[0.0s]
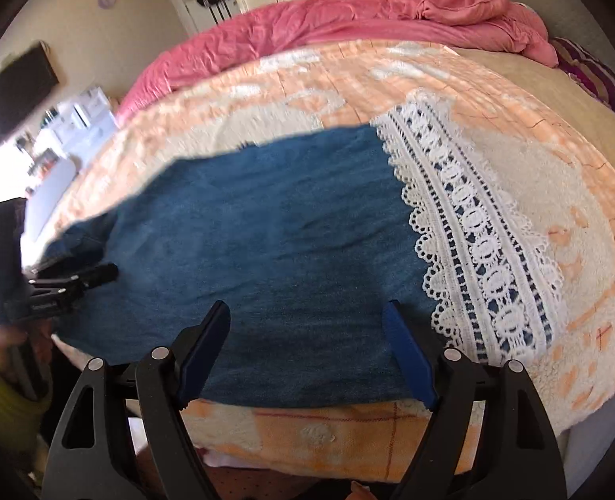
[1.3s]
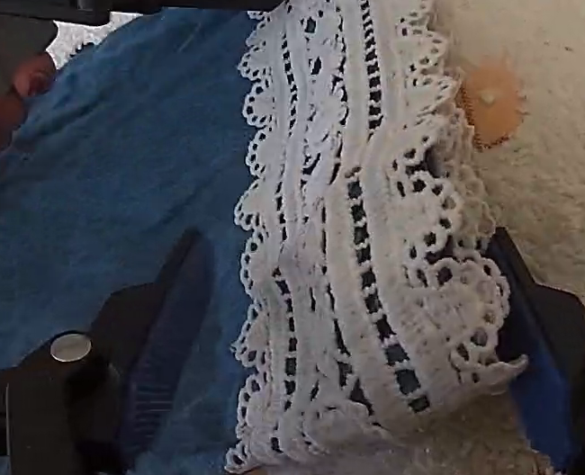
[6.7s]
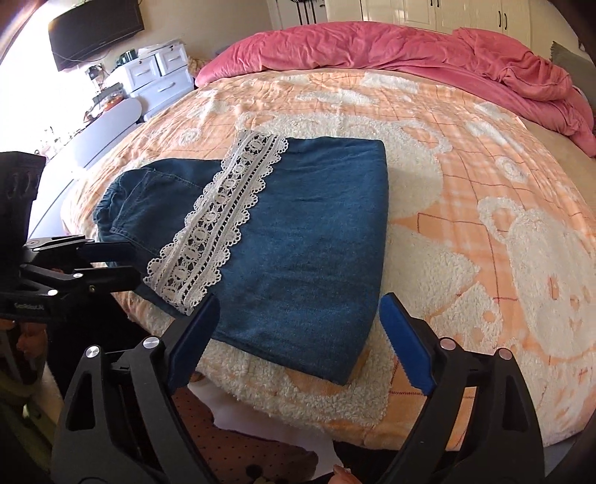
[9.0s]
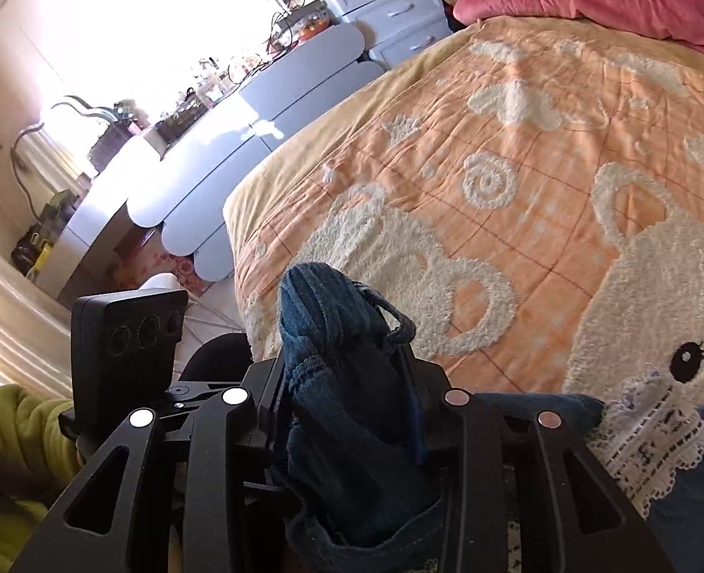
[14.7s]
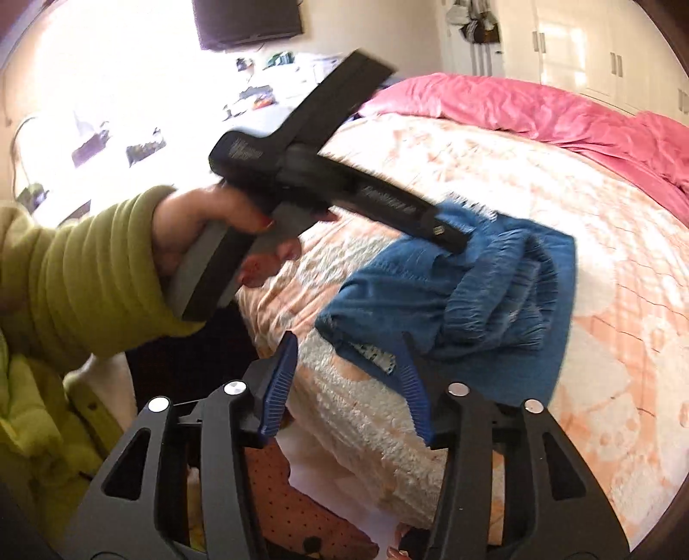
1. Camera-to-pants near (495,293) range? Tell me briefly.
Its depth is about 161 millimetres.
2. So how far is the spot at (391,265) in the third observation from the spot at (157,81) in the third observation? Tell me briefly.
Just about 1727 millimetres.
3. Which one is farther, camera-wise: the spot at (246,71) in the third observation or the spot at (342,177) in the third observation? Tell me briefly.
the spot at (246,71) in the third observation
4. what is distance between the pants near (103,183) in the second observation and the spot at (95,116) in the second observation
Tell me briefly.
Close to 41 millimetres.
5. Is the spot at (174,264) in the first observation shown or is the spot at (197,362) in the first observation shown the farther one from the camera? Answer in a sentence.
My answer is the spot at (174,264) in the first observation shown.
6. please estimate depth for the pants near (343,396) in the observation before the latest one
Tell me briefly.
Looks like 85 millimetres.
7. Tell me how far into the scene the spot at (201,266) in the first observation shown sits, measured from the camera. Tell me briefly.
It's roughly 151 millimetres from the lens.
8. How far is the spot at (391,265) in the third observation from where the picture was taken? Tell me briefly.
I'd estimate 167 millimetres.
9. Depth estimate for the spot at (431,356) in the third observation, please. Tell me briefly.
It's 62 millimetres away.
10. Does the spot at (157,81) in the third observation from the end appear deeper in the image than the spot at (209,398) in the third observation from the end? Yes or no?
yes
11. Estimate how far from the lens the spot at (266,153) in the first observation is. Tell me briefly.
The depth is 204 millimetres.
